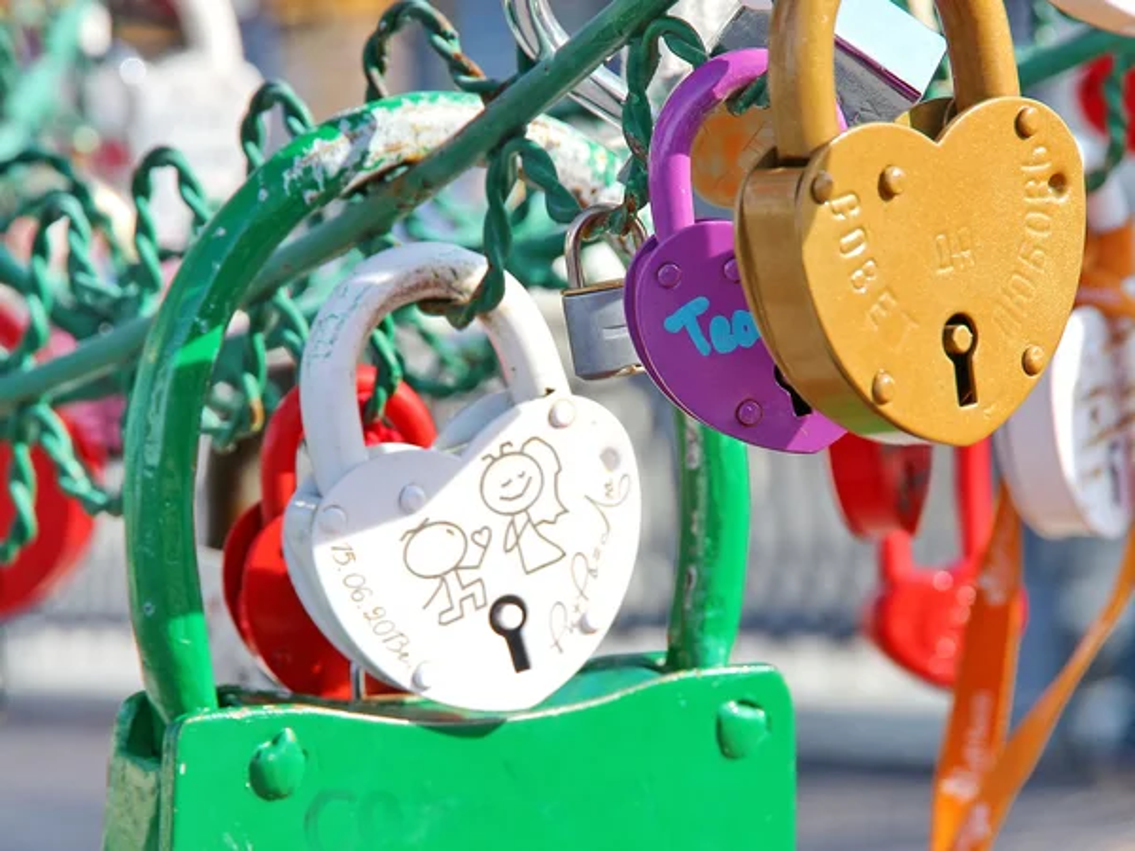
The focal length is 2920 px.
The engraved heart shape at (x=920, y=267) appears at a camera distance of 617 mm.
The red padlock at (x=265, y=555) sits 814 mm from the camera.
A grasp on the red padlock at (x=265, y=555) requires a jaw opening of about 63 mm.
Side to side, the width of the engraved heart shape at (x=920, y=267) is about 76 mm.
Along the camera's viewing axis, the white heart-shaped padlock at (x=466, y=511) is 766 mm out.
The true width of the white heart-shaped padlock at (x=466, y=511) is 94 mm.
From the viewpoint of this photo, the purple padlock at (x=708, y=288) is 684 mm away.
